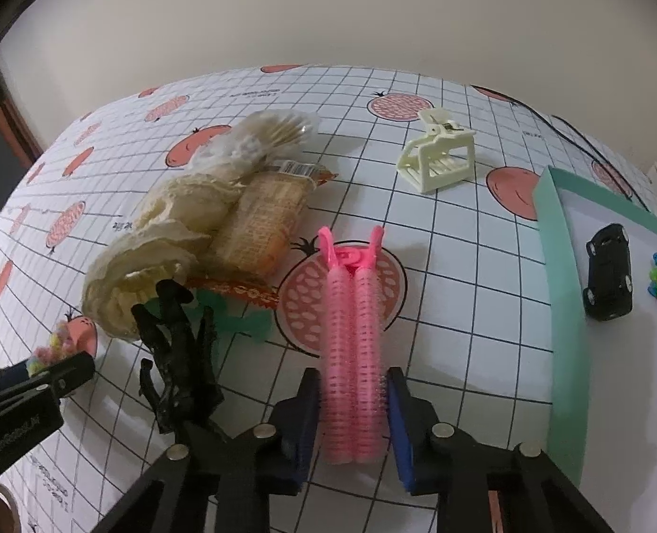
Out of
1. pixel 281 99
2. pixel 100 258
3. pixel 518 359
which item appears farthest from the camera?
pixel 281 99

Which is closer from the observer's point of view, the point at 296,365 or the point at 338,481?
the point at 338,481

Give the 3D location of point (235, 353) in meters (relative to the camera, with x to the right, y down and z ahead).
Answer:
(-0.047, 0.042, 0.136)

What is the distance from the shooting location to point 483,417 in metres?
0.108

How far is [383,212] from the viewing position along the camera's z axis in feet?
0.578

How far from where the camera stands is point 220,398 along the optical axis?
0.347ft

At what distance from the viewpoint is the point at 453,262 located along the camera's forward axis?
0.154 metres

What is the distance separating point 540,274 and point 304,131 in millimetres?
183

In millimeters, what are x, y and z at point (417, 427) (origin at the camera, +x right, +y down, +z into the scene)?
(26, 48, 74)

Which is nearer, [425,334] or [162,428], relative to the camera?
[162,428]

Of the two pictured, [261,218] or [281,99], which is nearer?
[261,218]

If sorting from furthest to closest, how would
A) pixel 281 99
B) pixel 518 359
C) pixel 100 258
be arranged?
1. pixel 281 99
2. pixel 518 359
3. pixel 100 258

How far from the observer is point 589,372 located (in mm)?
80

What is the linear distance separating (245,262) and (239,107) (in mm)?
238

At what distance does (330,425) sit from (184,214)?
0.387 ft

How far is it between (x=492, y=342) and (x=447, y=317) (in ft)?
0.091

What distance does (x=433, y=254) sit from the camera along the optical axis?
0.517ft

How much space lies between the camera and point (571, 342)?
101mm

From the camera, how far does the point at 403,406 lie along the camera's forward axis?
0.085 m

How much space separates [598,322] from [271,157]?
23.2 cm

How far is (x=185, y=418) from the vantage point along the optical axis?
0.096 m

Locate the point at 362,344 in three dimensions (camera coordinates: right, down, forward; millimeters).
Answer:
(14, 32, 115)

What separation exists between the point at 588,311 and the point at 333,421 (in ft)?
0.529
